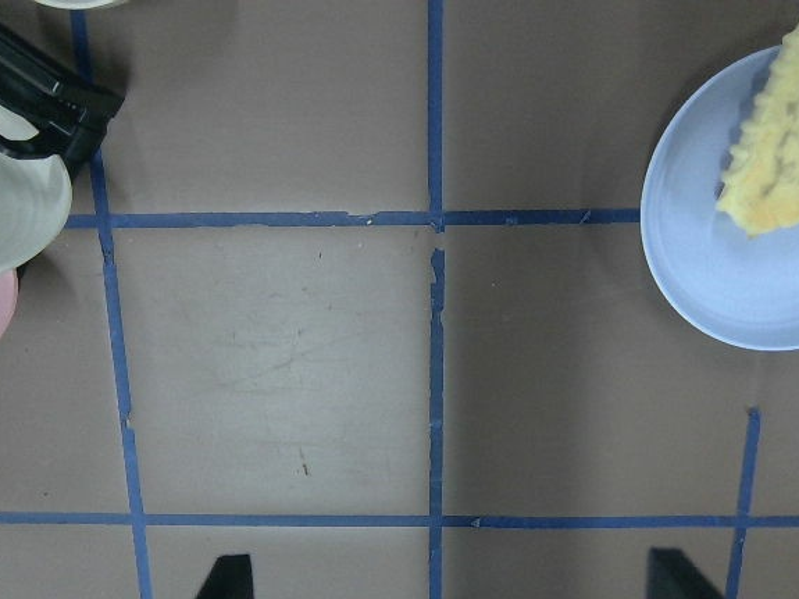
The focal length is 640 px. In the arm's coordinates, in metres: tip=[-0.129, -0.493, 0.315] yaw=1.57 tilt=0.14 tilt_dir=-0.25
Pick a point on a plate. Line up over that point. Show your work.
Plate: at (753, 293)
Where the gripper would land: (426, 308)
Error right in the picture ≈ 0.235 m
Error up in the picture ≈ 0.012 m
Picture right, in the arm's axes = (cos(yaw), sin(yaw)) = (cos(1.57), sin(1.57)) = (0.001, 1.000)
Picture up, in the arm's axes = (-sin(yaw), cos(yaw)) = (-1.000, 0.001)
Move = error right × picture right + error up × picture up = 0.235 × (0.001, 1.000) + 0.012 × (-1.000, 0.001) = (-0.012, 0.235) m
New position = tip + move = (-0.129, -0.493) + (-0.012, 0.235) = (-0.141, -0.258) m
Distance to move = √((-0.012)² + 0.235²) = 0.235 m
Lined up before the move (within 0.02 m)? 0.235 ≥ 0.02, so no
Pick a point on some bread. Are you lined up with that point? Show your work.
Bread: at (785, 153)
Where the gripper would land: (426, 308)
Error right in the picture ≈ 0.235 m
Error up in the picture ≈ 0.109 m
Picture right, in the arm's axes = (cos(yaw), sin(yaw)) = (cos(1.57), sin(1.57)) = (0.001, 1.000)
Picture up, in the arm's axes = (-sin(yaw), cos(yaw)) = (-1.000, 0.001)
Move = error right × picture right + error up × picture up = 0.235 × (0.001, 1.000) + 0.109 × (-1.000, 0.001) = (-0.109, 0.235) m
New position = tip + move = (-0.129, -0.493) + (-0.109, 0.235) = (-0.238, -0.258) m
Distance to move = √((-0.109)² + 0.235²) = 0.259 m
Lined up (within 0.02 m)? 0.259 ≥ 0.02, so no
